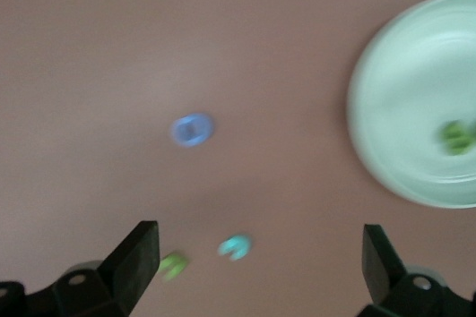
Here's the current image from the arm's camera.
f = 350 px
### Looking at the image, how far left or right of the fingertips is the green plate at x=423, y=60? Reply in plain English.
Roughly 0.137 m right.

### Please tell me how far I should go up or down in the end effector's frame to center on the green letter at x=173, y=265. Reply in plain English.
For the arm to point straight at the green letter at x=173, y=265, its up/down shift in the gripper's frame is 0.123 m down.

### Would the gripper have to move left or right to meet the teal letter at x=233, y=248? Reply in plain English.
It's left for the teal letter at x=233, y=248.

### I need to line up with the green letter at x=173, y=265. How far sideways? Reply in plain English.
0.108 m left to line up with the green letter at x=173, y=265.

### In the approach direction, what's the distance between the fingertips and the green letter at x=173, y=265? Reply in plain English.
0.196 m.

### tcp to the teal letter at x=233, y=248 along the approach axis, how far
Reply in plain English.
Estimated 0.190 m.

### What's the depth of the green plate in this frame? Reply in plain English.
About 0.315 m from the camera.

